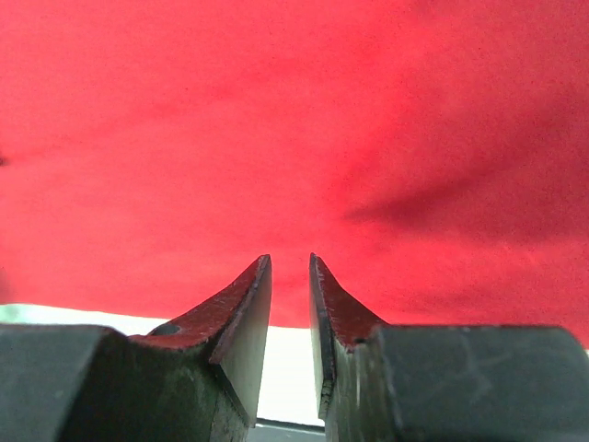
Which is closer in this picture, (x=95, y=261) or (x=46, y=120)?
(x=46, y=120)

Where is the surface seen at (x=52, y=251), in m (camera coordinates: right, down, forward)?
(-0.198, 0.026, 0.285)

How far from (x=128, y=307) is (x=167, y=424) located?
25.9cm

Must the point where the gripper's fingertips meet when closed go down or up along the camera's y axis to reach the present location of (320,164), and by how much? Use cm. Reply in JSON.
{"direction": "up", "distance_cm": 4.4}

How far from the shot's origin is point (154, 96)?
183 mm

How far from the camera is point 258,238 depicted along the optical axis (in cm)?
20.4

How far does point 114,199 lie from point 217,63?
11.9 centimetres

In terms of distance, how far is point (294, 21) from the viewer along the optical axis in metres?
0.144

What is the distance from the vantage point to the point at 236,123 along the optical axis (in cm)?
17.5

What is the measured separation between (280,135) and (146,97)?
0.075 m

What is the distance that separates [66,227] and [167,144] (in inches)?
5.09

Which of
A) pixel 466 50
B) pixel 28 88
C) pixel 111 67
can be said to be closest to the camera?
pixel 466 50

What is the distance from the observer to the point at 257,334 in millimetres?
128

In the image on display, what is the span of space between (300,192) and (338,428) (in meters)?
0.120

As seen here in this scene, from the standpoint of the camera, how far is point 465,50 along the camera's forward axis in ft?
0.419

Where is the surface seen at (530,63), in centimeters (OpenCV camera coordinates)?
(7.8, -5.3, 12.2)

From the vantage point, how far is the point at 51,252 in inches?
11.28

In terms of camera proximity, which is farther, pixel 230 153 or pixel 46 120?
pixel 46 120

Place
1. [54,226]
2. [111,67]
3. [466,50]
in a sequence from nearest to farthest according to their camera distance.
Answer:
[466,50] → [111,67] → [54,226]

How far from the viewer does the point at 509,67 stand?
0.409ft

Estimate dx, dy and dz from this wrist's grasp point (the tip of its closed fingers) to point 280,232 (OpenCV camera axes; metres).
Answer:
(-0.006, -0.011, 0.048)

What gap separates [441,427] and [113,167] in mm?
229

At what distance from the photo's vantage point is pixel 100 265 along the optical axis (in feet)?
0.887

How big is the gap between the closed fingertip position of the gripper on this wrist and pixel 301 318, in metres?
0.084

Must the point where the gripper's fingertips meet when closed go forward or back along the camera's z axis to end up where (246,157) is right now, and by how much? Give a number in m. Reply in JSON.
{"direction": "forward", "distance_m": 0.033}

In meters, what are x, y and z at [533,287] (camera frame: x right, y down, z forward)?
(0.104, 0.031, 0.162)
